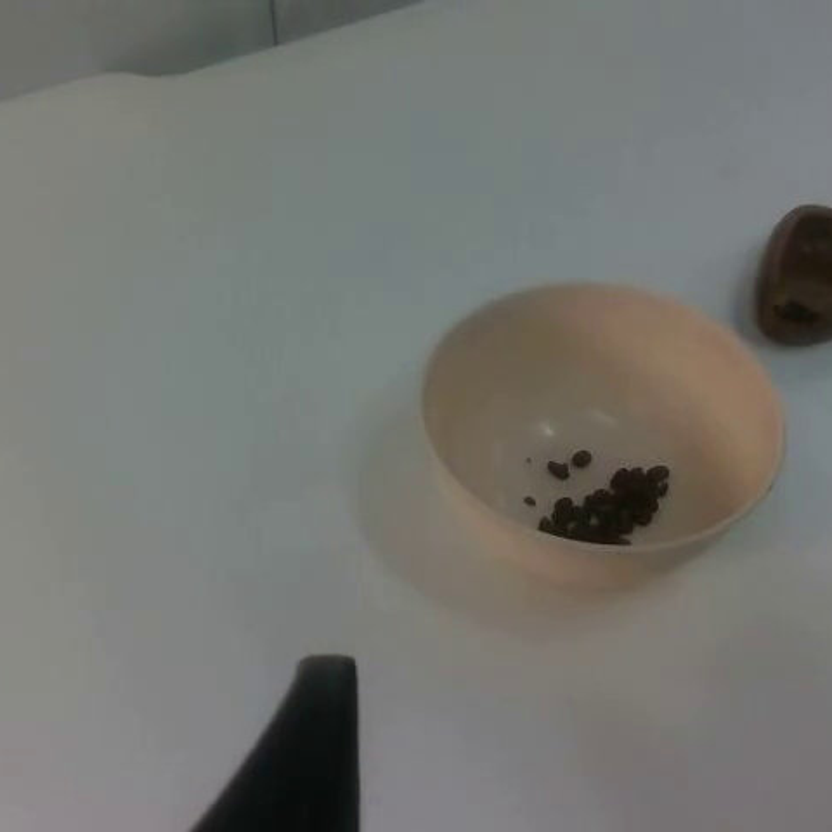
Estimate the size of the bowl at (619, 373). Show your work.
Real span ~ 14.2 cm
Edges: (454, 509), (740, 341)
Span in the image = sqrt((740 - 454)**2 + (509 - 341)**2) = 332 px
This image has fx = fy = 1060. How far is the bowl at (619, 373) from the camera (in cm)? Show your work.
Distance = focal length * real span / span in the image = 1060 * 14.2 / 332 = 45.3 cm
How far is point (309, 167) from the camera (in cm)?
65.4
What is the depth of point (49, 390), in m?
0.535
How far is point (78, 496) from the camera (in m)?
0.491
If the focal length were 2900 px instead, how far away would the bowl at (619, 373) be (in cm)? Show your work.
Distance = focal length * real span / span in the image = 2900 * 14.2 / 332 = 124.0 cm
